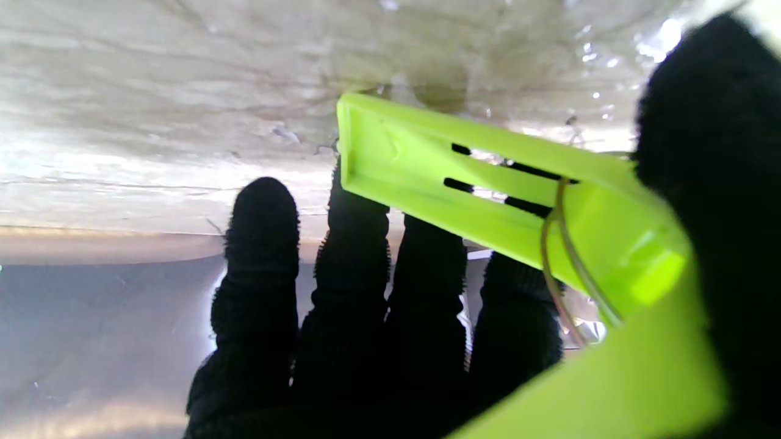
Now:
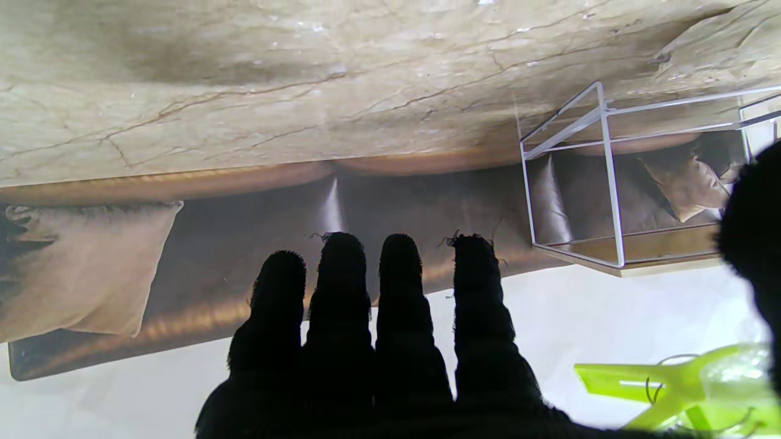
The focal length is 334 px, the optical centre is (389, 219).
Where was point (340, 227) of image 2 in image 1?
hidden
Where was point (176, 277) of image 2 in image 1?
out of view
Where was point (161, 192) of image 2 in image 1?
out of view
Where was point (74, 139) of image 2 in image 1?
out of view
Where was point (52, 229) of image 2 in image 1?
out of view
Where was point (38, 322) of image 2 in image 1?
out of view
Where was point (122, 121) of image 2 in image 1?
out of view
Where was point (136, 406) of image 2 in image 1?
out of view
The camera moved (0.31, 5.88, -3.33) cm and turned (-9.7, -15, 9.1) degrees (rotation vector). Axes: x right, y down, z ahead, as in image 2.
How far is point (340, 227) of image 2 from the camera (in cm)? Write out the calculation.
Match in image 1: hidden, so can't triangulate
Depth ≈ 49.7 cm
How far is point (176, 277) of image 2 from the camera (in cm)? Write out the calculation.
Match in image 1: out of view, so can't triangulate
Depth ≈ 43.5 cm
